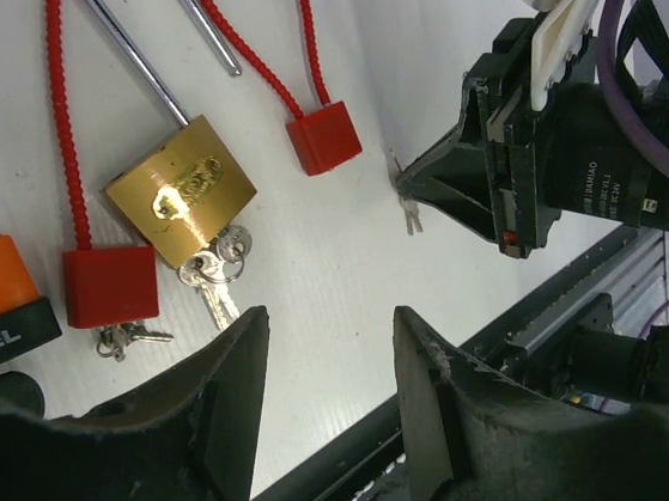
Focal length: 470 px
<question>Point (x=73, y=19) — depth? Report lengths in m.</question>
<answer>That's 0.187 m.</answer>
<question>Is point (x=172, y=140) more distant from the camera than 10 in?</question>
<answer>No.</answer>
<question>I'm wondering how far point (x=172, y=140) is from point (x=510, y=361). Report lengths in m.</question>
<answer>approx 0.338 m</answer>
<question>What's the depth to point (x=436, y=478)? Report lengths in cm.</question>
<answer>That's 8.4 cm.</answer>
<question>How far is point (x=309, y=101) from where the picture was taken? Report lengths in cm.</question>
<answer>It's about 26.2 cm away.</answer>
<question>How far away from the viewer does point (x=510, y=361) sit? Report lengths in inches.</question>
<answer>That's 16.0 in.</answer>
